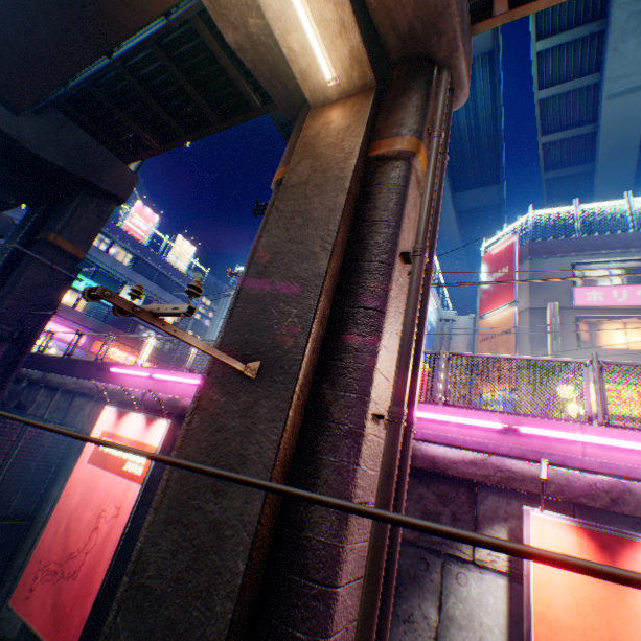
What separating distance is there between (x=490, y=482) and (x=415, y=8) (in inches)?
319

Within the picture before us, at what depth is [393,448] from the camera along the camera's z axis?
406 cm

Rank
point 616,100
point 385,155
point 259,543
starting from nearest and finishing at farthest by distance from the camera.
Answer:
point 259,543 < point 385,155 < point 616,100

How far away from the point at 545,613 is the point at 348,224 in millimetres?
5552

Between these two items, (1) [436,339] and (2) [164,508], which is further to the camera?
(1) [436,339]

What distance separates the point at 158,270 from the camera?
120 feet

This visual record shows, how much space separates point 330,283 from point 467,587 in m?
4.65

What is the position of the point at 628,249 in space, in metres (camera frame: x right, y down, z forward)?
(14.55, -3.36, 15.51)

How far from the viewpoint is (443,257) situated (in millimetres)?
38763

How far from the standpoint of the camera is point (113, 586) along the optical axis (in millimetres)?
7255

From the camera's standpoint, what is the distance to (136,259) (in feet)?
115

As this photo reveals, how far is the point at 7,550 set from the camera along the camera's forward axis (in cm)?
927

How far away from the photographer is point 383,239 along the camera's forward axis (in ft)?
16.9

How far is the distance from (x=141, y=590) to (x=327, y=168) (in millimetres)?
6500

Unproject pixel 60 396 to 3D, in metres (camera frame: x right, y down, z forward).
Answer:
(-8.83, 2.58, 11.53)

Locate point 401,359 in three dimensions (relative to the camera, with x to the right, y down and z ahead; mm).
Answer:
(1093, 519, 4510)

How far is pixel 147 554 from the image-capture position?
4041 millimetres

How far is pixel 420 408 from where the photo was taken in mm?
6327

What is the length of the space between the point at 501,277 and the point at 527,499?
54.1ft

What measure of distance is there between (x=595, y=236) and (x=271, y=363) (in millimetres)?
19283

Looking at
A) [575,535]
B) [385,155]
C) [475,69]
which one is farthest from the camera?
[475,69]

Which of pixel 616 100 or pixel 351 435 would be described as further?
pixel 616 100

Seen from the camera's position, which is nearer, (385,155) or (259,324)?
(259,324)
